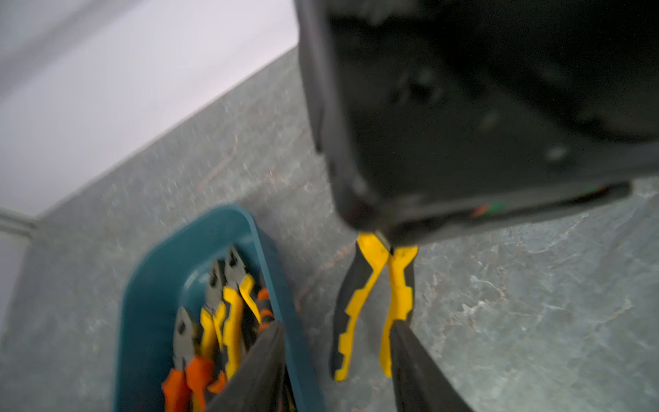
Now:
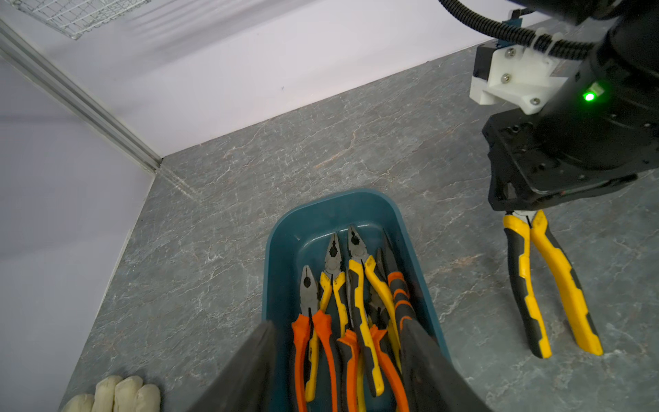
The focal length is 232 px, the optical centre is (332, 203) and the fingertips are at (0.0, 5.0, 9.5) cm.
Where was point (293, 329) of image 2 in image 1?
[164, 391]
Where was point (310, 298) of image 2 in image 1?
[184, 346]
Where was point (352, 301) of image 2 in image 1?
[223, 338]
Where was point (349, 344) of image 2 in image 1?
[217, 390]
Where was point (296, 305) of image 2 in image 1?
[172, 360]
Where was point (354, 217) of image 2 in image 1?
[236, 232]
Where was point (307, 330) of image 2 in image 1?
[179, 386]
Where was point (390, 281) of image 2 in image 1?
[258, 302]
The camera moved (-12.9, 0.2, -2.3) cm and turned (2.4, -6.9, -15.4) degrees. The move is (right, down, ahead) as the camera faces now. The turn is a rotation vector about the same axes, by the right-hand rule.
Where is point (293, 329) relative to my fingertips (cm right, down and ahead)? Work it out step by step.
Same point in image 1: (164, 391)
Lens distortion: small
With the camera's turn undone = (164, 391) rotated by (-2.4, 6.9, 15.4) degrees = (158, 345)
Disparity in x = 158 - 293 = -135 px
Pixels from centre = 158 - 332 = -174 px
Depth = (focal length * move right - pixels from centre * move ahead) / disparity = (232 * (-12.9) - (-174) * (-2.3)) / (-135) = (-2992.8 - 400.2) / (-135) = -3393 / (-135) = 25.1 cm
Right of the camera: about -4.2 cm
Down from the camera: about 12.9 cm
Offset = (right, down, depth) - fingertips = (-4.2, 12.9, 25.1) - (0.0, 5.0, 9.5) = (-4.2, 7.9, 15.6) cm
Between the fingers? no
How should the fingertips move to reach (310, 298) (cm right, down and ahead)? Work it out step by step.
Same point in image 1: (184, 346)
Lens distortion: small
With the camera's turn undone = (184, 346) rotated by (-2.4, 6.9, 15.4) degrees = (186, 309)
Disparity in x = 186 - 310 = -124 px
Pixels from centre = 186 - 332 = -146 px
Depth = (focal length * move right - pixels from centre * move ahead) / disparity = (232 * (-12.9) - (-146) * (-2.3)) / (-124) = (-2992.8 - 335.8) / (-124) = -3328.6 / (-124) = 26.8 cm
Right of the camera: about -2.6 cm
Down from the camera: about 10.4 cm
Offset = (right, down, depth) - fingertips = (-2.6, 10.4, 26.8) - (0.0, 5.0, 9.5) = (-2.6, 5.4, 17.3) cm
Between the fingers? no
